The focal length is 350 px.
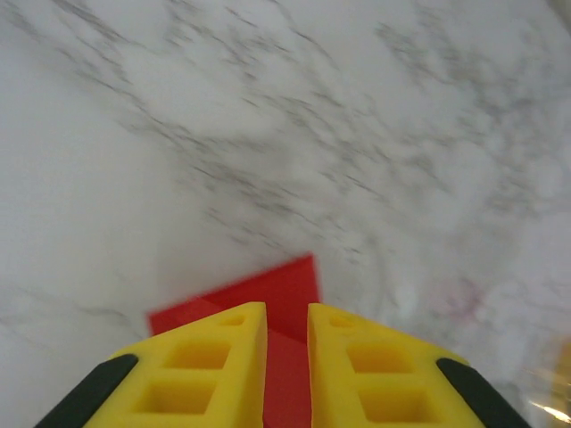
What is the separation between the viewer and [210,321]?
7.8cm

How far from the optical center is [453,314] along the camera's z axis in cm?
30.2

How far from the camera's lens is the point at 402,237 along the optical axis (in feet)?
0.834

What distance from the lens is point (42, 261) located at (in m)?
0.125

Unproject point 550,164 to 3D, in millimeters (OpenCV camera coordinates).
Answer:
(339, -61, 441)

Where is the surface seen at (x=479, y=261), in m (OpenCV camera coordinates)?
(0.186, 0.047, 0.330)

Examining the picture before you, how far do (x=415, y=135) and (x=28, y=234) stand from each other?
0.797ft

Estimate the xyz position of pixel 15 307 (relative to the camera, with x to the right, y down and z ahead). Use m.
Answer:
(-0.094, 0.033, 0.120)

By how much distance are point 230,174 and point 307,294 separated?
0.080 m

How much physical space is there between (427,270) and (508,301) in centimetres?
17.1

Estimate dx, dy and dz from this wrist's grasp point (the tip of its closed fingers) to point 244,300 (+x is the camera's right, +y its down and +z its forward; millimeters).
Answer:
(-21, 14, 77)

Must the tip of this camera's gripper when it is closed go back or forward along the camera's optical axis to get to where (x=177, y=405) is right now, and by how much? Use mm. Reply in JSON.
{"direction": "back", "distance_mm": 35}

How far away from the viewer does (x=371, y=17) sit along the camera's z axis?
228 millimetres

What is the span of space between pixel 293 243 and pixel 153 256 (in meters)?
0.076

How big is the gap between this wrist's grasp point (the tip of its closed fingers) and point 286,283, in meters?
0.092

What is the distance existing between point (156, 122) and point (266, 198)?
64mm

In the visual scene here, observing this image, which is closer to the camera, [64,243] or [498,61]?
[64,243]

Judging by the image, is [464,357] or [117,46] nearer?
[117,46]

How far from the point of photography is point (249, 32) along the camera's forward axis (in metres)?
0.173

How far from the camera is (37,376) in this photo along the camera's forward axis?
4.91 inches

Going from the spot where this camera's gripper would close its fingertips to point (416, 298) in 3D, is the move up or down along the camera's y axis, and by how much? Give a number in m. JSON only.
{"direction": "down", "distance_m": 0.036}

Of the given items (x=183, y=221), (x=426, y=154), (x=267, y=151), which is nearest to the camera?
(x=183, y=221)

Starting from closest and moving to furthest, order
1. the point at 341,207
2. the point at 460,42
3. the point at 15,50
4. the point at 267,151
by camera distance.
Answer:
the point at 15,50
the point at 267,151
the point at 341,207
the point at 460,42

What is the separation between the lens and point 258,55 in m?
0.177

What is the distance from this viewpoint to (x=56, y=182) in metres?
0.126

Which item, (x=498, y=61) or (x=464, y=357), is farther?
(x=498, y=61)

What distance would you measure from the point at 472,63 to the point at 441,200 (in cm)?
13.3
